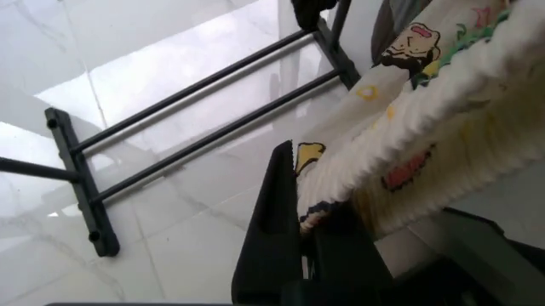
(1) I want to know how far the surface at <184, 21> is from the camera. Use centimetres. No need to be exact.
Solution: The surface at <184, 21> sits about 75 cm away.
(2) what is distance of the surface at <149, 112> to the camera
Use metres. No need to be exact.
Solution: Depth: 0.68 m.
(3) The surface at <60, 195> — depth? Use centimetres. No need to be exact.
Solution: 66 cm, roughly.
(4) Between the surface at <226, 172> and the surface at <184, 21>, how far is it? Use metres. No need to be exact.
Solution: Close to 0.44 m.
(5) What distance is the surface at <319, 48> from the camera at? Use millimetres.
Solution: Somewhere near 721 mm.
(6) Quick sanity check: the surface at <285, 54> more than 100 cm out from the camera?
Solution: no
